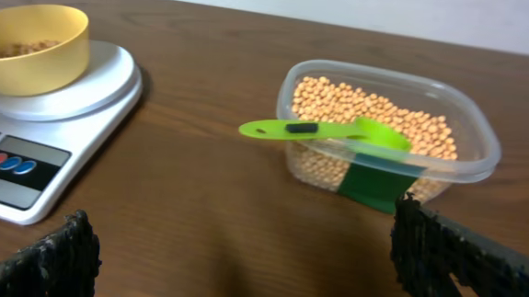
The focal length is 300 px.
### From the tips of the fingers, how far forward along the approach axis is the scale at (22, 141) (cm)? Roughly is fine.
16

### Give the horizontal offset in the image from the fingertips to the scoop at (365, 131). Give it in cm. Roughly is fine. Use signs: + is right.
10

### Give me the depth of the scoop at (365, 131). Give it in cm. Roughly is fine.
22

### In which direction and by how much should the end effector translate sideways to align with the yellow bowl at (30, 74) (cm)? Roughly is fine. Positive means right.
-17

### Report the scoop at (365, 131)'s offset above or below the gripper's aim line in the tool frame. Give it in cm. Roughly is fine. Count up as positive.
-2

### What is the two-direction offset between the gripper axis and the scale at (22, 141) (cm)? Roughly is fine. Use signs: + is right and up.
(-19, -4)

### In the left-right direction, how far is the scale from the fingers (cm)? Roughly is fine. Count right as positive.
-19

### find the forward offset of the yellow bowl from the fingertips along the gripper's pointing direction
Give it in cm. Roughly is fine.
17

